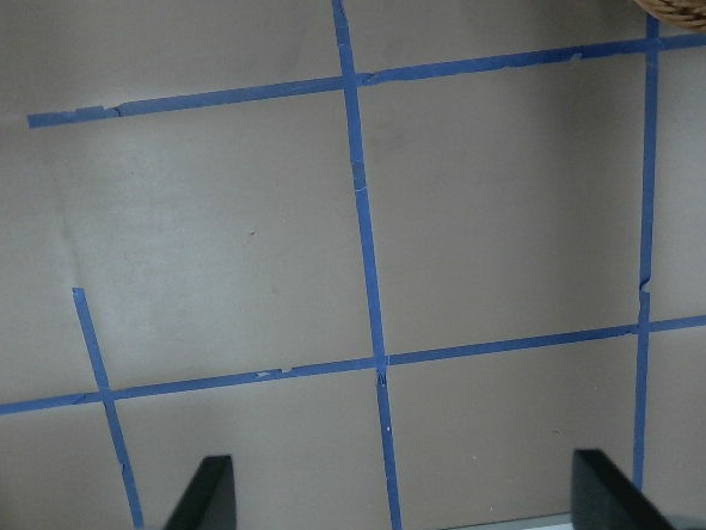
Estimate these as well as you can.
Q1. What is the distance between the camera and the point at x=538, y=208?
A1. 18.1 inches

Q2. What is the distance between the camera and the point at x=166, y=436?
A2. 20.2 inches

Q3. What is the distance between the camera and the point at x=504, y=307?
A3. 19.1 inches

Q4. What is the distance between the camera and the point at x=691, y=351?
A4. 19.8 inches

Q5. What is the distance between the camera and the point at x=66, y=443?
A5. 20.2 inches

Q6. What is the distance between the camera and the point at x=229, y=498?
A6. 5.6 inches

